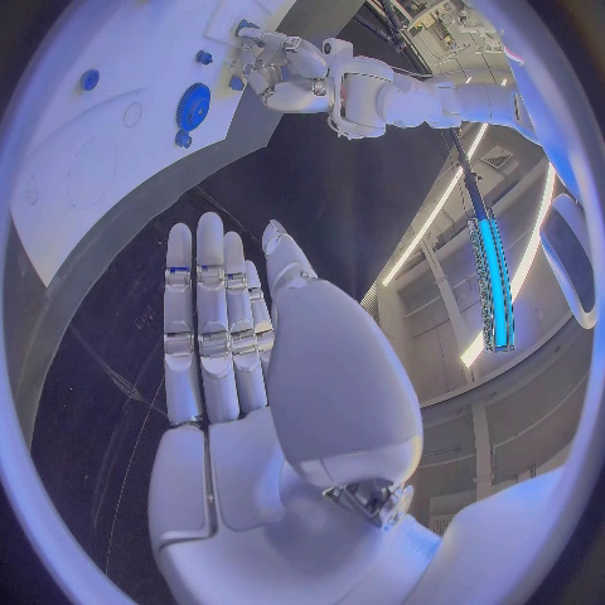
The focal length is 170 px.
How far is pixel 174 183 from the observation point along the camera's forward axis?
236 mm

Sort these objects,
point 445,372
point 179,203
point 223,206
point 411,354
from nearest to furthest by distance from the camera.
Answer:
1. point 179,203
2. point 223,206
3. point 445,372
4. point 411,354

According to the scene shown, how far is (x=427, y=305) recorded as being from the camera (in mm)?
2312

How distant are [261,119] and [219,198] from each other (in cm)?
62.7

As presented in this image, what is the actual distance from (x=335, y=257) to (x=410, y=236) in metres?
1.948

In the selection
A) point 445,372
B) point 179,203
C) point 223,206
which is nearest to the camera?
point 179,203

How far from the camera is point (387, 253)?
127.2 centimetres

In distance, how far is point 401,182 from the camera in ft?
3.185

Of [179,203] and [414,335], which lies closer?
[179,203]

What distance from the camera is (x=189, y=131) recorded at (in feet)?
0.564

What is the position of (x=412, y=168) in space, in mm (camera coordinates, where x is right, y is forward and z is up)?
(841, 916, 779)

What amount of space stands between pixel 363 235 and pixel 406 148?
2.015 ft

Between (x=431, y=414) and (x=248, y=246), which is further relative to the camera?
(x=431, y=414)

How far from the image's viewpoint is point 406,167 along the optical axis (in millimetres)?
911

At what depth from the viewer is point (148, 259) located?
23.42 inches

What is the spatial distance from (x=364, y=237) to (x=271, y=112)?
3.181 feet

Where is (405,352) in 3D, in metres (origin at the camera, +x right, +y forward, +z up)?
(1.614, 2.190, -0.596)

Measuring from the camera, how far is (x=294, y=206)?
3.309ft

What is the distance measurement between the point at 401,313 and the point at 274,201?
8.239ft

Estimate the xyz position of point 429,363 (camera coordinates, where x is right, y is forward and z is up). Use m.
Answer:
(2.027, 2.076, -0.752)

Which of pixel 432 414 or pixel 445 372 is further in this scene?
pixel 445 372

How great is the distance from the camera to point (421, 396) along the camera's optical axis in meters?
1.922

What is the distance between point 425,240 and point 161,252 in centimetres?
343.2
